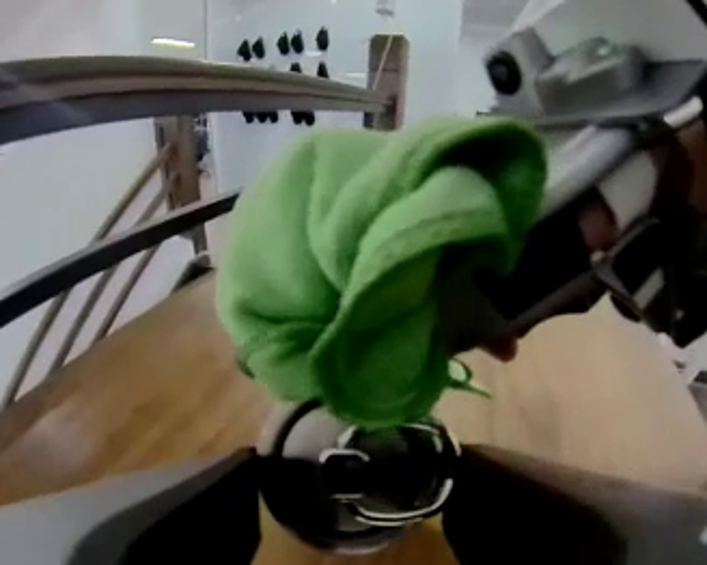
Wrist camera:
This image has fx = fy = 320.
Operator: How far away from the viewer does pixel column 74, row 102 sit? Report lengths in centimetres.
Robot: approx. 25.3 cm
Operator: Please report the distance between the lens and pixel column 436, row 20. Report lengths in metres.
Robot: approx. 2.517 m
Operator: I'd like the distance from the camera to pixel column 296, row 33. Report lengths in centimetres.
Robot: approx. 295.5 cm
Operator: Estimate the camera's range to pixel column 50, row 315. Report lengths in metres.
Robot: approx. 1.253 m
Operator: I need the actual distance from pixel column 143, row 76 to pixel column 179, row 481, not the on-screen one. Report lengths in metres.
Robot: approx. 0.456 m
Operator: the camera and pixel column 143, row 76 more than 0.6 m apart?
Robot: no
